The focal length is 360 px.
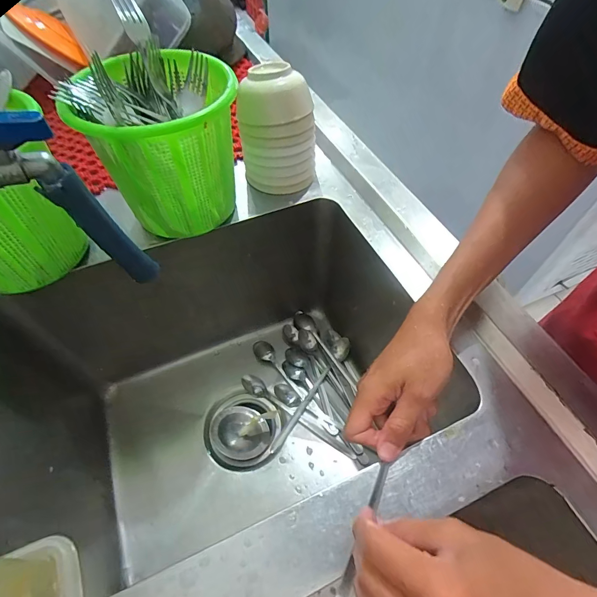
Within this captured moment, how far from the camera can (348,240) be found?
1.731 feet

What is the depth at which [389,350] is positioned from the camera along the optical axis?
30.1 cm

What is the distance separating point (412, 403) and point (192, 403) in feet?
1.302

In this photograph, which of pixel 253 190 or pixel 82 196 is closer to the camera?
pixel 82 196

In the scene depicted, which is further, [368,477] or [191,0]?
[191,0]

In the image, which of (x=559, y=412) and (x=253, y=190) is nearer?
(x=559, y=412)

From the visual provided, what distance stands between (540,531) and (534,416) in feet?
0.273

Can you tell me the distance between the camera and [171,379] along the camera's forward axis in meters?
0.578

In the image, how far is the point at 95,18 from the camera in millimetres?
609

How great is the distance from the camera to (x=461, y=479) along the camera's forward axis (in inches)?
10.81

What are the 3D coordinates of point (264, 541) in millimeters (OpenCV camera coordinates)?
(-24, 169, 252)

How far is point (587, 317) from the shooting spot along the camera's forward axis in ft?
1.441

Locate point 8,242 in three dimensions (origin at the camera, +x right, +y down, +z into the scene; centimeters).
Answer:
(-25.5, -5.0, 31.8)

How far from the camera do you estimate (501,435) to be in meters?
0.290

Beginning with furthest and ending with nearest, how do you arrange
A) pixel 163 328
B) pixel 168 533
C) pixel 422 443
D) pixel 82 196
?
pixel 163 328, pixel 168 533, pixel 422 443, pixel 82 196

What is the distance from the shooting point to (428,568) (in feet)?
0.584

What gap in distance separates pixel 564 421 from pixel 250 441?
0.390 meters

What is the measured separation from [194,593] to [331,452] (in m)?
0.309

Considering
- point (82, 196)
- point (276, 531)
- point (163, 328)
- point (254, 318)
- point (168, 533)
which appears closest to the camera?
point (82, 196)

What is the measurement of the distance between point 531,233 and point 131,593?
0.408 metres

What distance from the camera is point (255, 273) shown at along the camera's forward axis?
532mm

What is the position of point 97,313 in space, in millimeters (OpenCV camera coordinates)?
(-260, 20, 468)

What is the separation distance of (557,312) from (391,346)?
322mm
